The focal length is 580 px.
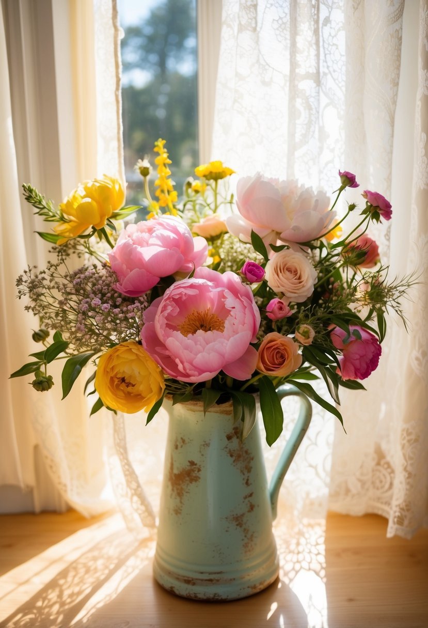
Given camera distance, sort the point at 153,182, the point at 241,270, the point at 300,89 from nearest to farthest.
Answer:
the point at 241,270 < the point at 300,89 < the point at 153,182

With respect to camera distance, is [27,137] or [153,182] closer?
[27,137]

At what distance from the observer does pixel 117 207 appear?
836 mm

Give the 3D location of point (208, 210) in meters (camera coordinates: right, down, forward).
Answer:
(-0.01, -0.19, 1.07)

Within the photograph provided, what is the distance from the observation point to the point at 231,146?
3.43ft

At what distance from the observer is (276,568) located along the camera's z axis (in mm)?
918

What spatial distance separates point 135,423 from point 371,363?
539 millimetres

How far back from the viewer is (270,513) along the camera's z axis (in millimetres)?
905

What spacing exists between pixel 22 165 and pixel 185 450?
1.95 feet

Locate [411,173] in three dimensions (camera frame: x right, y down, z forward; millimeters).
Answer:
(348, -247, 1017)

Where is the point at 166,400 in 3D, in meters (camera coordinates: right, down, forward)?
(-0.07, 0.13, 0.85)

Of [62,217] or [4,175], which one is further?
[4,175]

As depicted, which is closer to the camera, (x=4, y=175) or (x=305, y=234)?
(x=305, y=234)

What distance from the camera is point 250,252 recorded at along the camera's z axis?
2.86ft

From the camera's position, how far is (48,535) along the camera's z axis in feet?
3.55

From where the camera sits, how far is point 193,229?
0.88m

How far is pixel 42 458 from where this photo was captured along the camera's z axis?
45.2 inches

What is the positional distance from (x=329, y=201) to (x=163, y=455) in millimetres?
652

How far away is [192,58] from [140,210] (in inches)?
13.3

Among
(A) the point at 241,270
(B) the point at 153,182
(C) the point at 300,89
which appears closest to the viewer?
(A) the point at 241,270

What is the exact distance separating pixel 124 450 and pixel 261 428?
27cm

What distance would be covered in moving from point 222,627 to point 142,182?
0.86m

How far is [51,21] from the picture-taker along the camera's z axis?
0.99 metres
